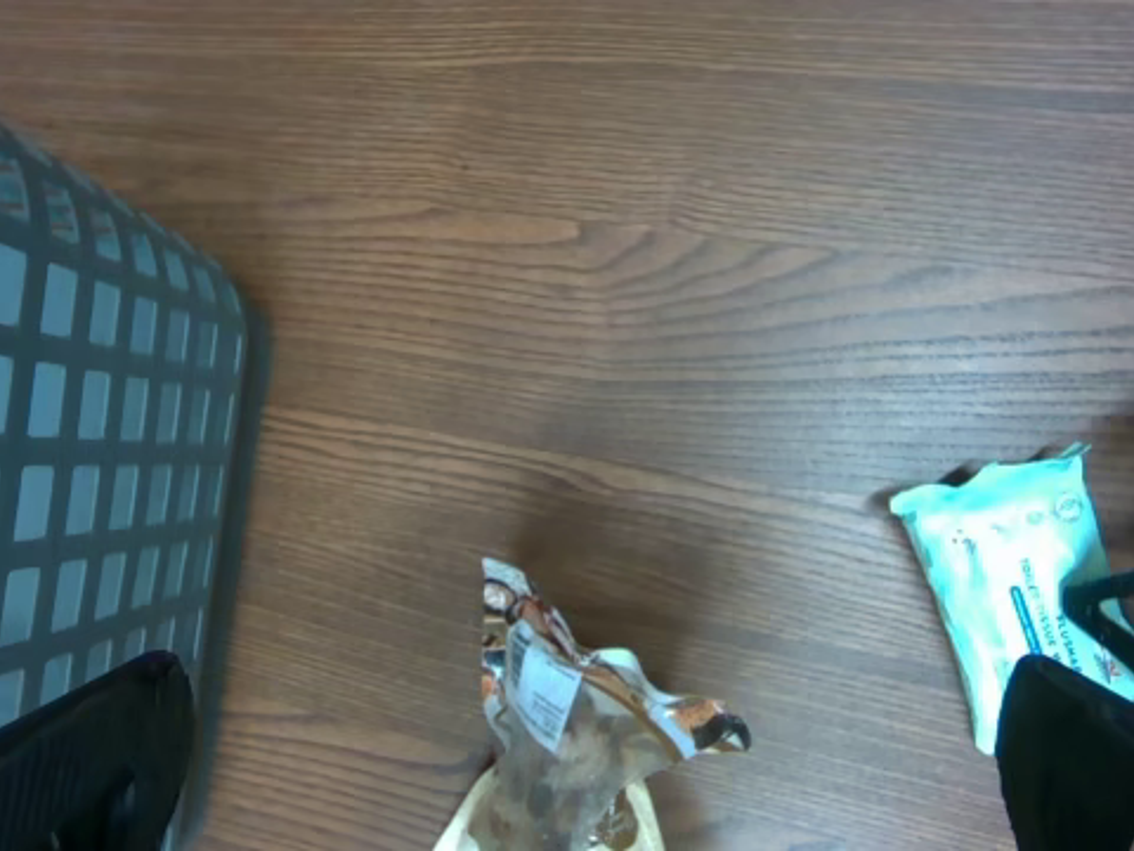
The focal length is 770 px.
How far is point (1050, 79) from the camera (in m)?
0.367
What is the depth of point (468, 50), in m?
0.425
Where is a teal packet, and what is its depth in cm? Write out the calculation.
Pixel: (1002, 533)
Endpoints: (945, 623), (1107, 564)
Size in the image = √((1107 - 945)² + (623 - 564)²) = 172 px
True size ≈ 7.1 cm
Depth = focal length · true size / size in the image = 770 · 7.1 / 172 = 31.8 cm
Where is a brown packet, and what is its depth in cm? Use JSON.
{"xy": [589, 729], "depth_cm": 30.0}
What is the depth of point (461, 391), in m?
0.412
